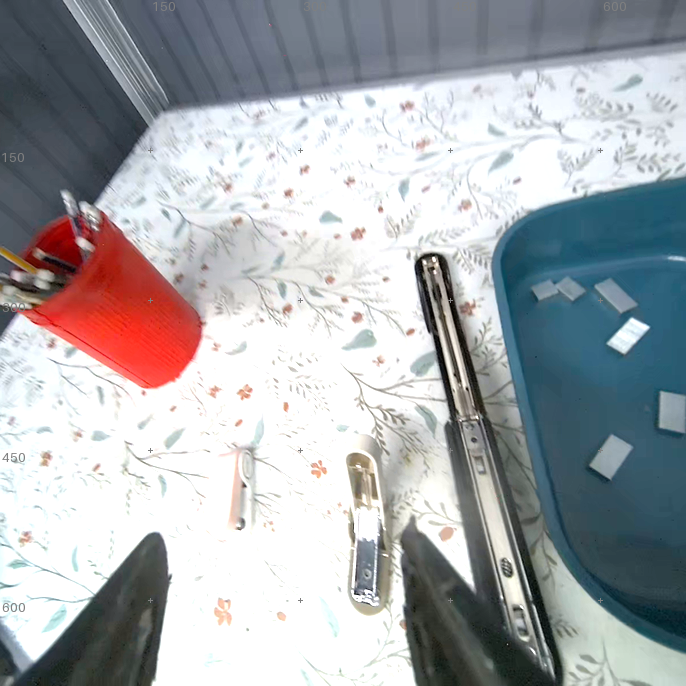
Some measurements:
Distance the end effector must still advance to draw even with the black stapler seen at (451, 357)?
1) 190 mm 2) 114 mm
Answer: 1
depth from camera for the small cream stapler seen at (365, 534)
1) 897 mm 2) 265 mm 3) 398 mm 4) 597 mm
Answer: 2
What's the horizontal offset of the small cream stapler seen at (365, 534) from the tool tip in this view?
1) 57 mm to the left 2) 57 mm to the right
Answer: 2
